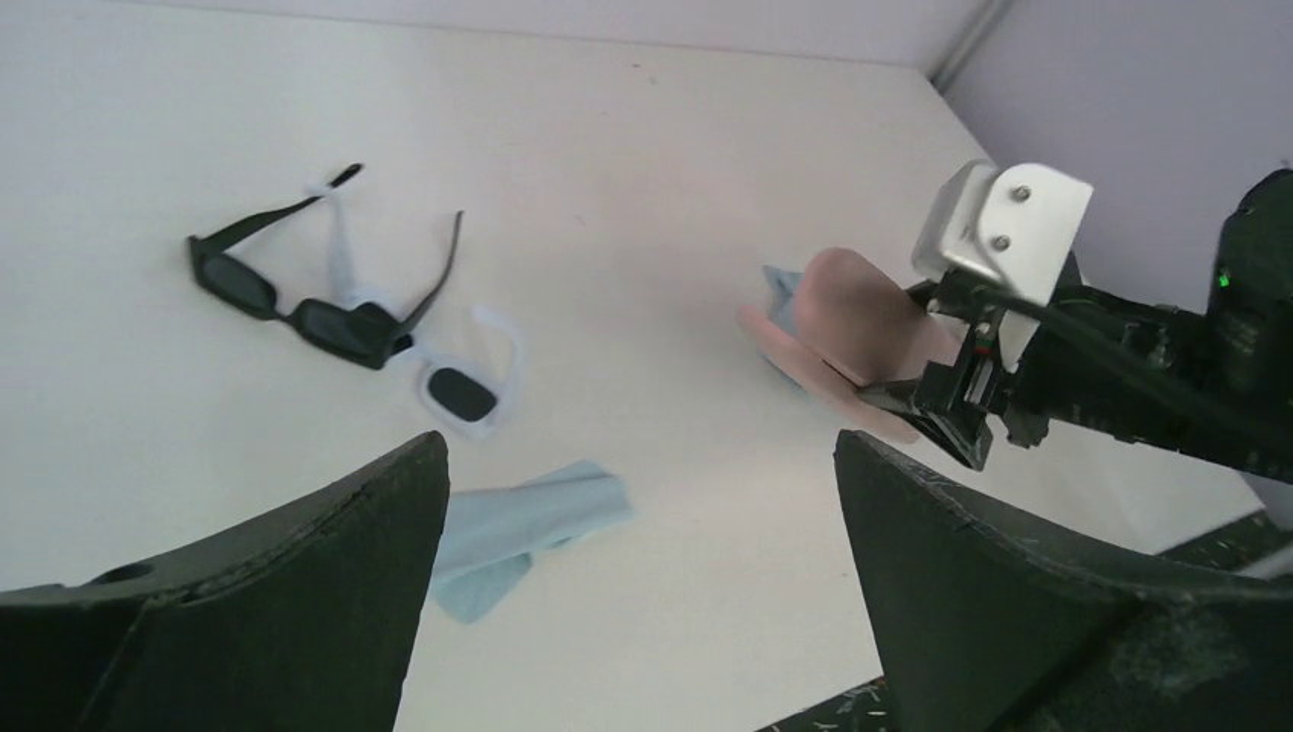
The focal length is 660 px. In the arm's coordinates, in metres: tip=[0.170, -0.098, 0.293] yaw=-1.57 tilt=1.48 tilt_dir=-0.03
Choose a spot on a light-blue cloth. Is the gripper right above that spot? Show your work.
Light-blue cloth: pixel (510, 522)
Where the gripper would land: (502, 668)
Gap right in the image ~ -0.006 m
Gap up in the image ~ 0.086 m
Image right, in the arm's axes = (cos(yaw), sin(yaw)) = (cos(-1.57), sin(-1.57)) = (0.001, -1.000)
Image up, in the arm's axes = (-sin(yaw), cos(yaw)) = (1.000, 0.001)
Move = gap right * image right + gap up * image up = -0.006 * (0.001, -1.000) + 0.086 * (1.000, 0.001) = (0.086, 0.006) m
Target = tip + move = (0.170, -0.098) + (0.086, 0.006) = (0.256, -0.092) m
Distance to move = sqrt(0.086**2 + 0.006**2) = 0.086 m
Lined up (within 0.02 m)? 0.086 >= 0.02, so no
